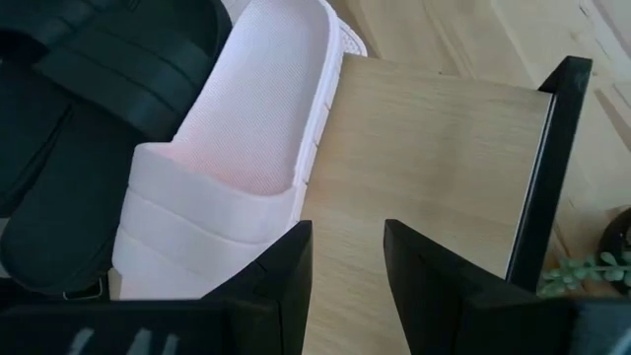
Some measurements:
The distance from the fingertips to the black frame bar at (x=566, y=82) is 13.7 cm.
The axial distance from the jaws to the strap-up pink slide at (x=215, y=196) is 4.2 cm.
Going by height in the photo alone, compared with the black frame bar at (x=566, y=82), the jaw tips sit lower.
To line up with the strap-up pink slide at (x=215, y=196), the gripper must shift left.
